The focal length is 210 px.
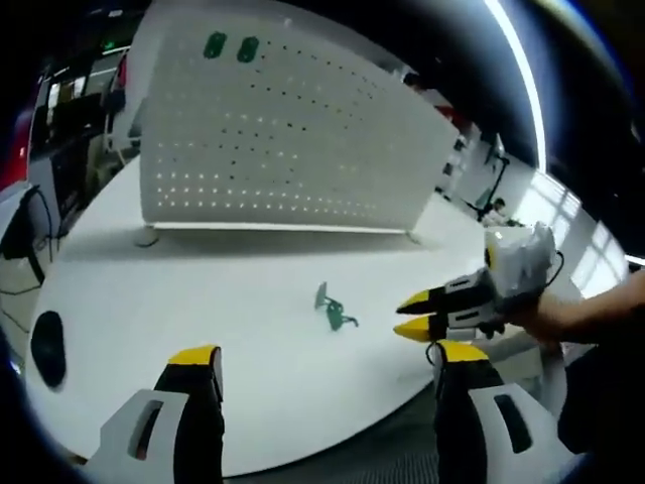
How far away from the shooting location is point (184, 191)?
0.965 feet

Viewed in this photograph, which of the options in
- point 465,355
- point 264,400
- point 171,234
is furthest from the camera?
point 171,234

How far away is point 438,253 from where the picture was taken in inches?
24.28

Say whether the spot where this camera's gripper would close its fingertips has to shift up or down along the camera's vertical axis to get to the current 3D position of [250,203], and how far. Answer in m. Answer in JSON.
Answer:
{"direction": "up", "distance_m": 0.129}

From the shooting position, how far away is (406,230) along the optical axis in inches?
25.59

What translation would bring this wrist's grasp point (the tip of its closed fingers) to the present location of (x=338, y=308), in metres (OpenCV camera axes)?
(0.021, 0.038, 0.176)

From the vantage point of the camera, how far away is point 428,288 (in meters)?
0.430

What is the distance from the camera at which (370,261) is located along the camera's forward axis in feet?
1.458

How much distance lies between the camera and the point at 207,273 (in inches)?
10.82

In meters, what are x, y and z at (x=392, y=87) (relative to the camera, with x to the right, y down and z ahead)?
(0.133, -0.317, 0.324)

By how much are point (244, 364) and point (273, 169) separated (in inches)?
11.92

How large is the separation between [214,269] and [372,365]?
25.8 cm

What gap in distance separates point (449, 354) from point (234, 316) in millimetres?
235

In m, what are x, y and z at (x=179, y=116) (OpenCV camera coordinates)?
(-0.215, -0.192, 0.217)

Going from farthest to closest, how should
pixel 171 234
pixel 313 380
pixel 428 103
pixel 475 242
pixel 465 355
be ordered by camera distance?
pixel 475 242 > pixel 428 103 > pixel 171 234 > pixel 313 380 > pixel 465 355

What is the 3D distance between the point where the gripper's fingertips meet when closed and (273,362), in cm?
12.7

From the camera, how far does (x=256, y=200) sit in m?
0.371

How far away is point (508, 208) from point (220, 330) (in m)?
5.322

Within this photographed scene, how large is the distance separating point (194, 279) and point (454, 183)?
4.505 m

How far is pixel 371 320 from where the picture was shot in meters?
0.308

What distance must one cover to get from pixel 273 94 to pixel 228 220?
0.236 metres

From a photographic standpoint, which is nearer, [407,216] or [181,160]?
[181,160]

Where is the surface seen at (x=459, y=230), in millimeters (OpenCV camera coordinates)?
(717, -88, 992)

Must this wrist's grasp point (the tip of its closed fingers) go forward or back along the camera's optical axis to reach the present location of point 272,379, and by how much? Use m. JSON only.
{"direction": "forward", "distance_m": 0.066}

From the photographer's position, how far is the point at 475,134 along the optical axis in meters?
3.498

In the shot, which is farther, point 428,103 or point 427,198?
point 427,198

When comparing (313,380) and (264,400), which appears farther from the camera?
(313,380)
